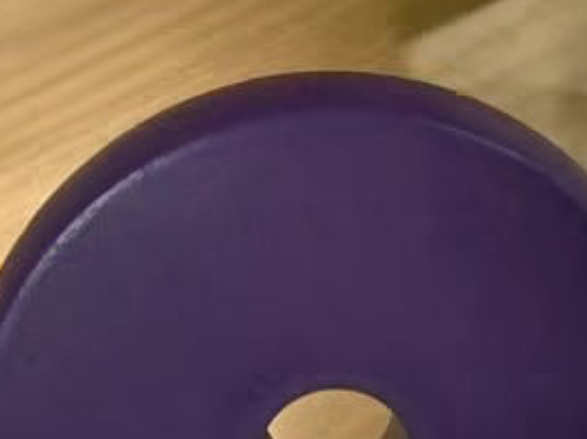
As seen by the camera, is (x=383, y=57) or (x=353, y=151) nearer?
(x=353, y=151)

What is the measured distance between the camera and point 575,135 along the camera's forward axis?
0.252 m

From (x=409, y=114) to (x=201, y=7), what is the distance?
0.193 metres

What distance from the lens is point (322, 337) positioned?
8.0 cm

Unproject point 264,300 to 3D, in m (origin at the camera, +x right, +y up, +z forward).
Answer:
(-0.003, -0.007, 0.079)

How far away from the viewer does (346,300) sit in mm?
79

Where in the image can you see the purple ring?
(133,309)

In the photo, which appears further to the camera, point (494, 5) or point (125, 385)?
point (494, 5)

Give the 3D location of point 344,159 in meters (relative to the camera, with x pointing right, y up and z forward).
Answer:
(0.005, 0.005, 0.077)

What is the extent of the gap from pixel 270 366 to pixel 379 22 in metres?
0.198

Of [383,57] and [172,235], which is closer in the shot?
[172,235]

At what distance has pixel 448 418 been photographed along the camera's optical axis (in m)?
0.082

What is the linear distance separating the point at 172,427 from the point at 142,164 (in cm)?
2.5

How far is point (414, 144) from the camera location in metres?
0.077

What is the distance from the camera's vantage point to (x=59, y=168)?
0.267 metres

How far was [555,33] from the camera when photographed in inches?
9.64

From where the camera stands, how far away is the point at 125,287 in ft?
0.257
